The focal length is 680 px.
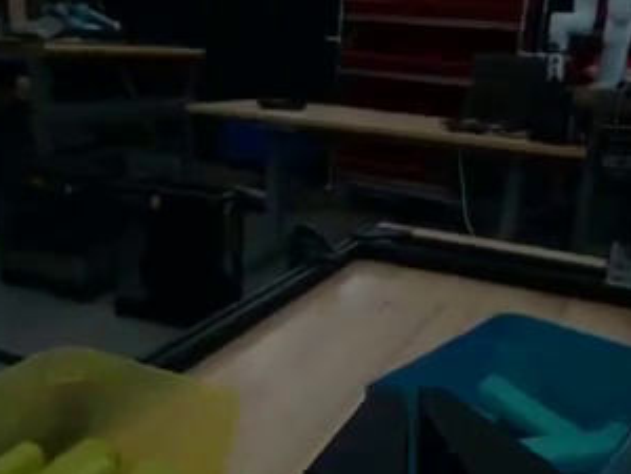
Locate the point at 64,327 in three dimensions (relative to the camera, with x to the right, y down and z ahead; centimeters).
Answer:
(-96.9, 35.3, 265.4)

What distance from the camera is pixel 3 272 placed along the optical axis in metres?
3.08

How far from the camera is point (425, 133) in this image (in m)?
2.85

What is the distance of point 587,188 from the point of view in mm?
2650

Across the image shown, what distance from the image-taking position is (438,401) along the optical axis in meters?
0.10

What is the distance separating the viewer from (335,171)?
419.1cm

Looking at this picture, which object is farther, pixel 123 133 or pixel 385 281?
pixel 123 133

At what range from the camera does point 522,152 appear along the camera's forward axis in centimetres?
270.1

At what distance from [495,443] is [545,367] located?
413 mm

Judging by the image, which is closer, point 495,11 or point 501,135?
point 501,135

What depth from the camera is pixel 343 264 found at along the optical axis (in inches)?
31.23

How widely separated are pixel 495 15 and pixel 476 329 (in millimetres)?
3690

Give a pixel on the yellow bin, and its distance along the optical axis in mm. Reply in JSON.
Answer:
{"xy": [154, 430], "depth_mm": 375}

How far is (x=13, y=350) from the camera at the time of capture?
2433 millimetres

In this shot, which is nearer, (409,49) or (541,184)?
(541,184)

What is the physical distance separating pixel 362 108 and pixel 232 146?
2.970 ft

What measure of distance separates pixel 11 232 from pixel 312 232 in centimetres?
264.4

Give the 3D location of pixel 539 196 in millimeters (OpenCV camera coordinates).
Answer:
(1014, -178, 3058)
